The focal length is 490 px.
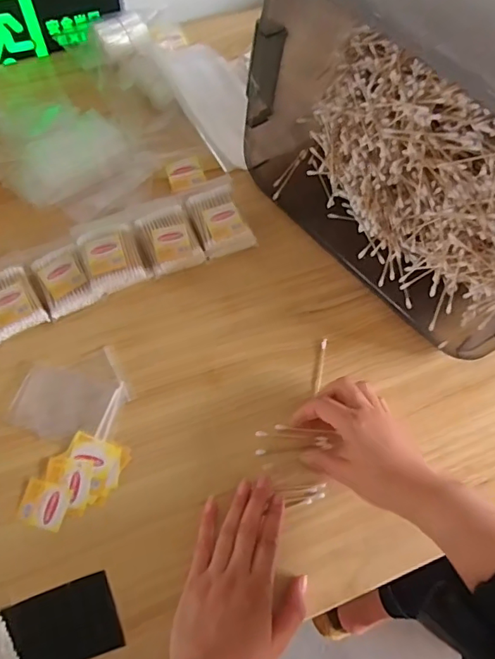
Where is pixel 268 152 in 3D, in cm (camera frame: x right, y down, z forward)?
(2.7, -22.6, 62.9)

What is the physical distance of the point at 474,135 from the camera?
0.476 m

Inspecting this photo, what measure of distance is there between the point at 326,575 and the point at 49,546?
10.02 inches

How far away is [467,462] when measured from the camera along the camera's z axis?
1.622 ft

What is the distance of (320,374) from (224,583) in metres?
0.220

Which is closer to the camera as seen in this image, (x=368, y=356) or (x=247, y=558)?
(x=247, y=558)

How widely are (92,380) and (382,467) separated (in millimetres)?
295

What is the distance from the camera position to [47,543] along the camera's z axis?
0.452 m

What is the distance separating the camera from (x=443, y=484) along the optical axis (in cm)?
39.4

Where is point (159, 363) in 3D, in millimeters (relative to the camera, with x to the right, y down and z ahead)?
(-94, 36, 525)

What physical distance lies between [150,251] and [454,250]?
1.054 ft

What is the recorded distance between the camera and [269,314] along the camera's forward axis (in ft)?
1.840

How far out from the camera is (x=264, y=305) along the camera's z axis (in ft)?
1.857

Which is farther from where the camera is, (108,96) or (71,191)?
(108,96)

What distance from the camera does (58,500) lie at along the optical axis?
463mm

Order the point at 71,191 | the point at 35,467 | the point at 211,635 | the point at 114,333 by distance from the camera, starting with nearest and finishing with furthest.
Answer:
the point at 211,635, the point at 35,467, the point at 114,333, the point at 71,191

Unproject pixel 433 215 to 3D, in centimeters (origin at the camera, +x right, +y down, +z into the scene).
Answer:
(19.6, -12.0, 52.1)

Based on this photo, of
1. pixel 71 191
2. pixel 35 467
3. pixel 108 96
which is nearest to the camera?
pixel 35 467

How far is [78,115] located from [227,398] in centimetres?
41.7

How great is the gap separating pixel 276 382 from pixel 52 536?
259mm

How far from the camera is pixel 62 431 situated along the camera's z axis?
0.490 metres

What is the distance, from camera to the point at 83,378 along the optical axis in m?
0.507

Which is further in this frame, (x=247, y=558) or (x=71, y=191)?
(x=71, y=191)
